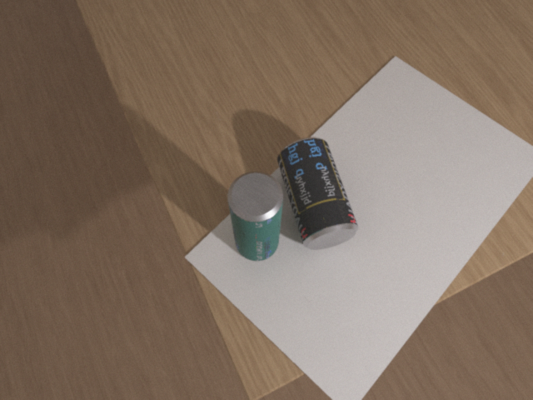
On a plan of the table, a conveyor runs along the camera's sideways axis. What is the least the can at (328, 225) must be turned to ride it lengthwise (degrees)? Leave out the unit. 75
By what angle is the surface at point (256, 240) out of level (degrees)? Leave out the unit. 90
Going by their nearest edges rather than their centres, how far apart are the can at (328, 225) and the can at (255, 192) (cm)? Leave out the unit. 2
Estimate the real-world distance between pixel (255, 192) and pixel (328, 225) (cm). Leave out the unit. 10
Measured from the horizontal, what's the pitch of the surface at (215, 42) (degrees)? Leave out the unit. 0
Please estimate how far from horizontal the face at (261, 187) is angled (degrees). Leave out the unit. 0
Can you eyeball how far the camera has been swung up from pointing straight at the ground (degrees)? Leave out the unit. 25
